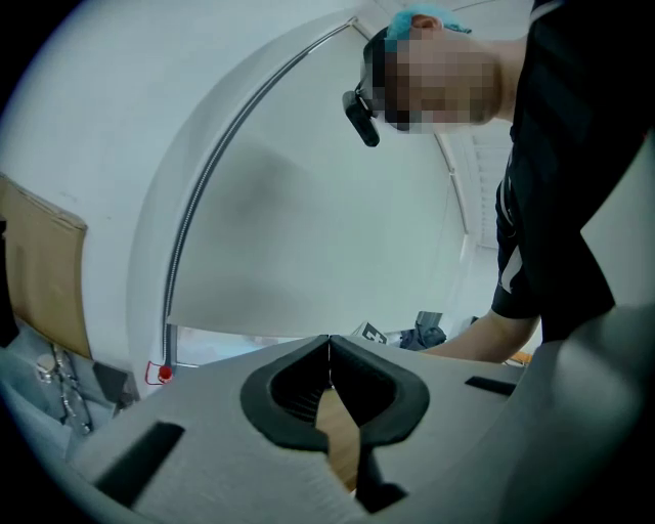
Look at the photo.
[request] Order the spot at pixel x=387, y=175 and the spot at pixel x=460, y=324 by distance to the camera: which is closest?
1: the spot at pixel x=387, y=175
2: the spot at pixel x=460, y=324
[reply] 1: the spot at pixel x=387, y=175
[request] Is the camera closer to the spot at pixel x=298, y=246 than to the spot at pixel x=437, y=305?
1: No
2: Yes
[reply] 2: Yes
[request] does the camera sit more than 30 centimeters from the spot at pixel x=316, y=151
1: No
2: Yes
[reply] 2: Yes
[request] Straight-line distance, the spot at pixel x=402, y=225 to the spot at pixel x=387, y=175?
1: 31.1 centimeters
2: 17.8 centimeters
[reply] 1: 31.1 centimeters
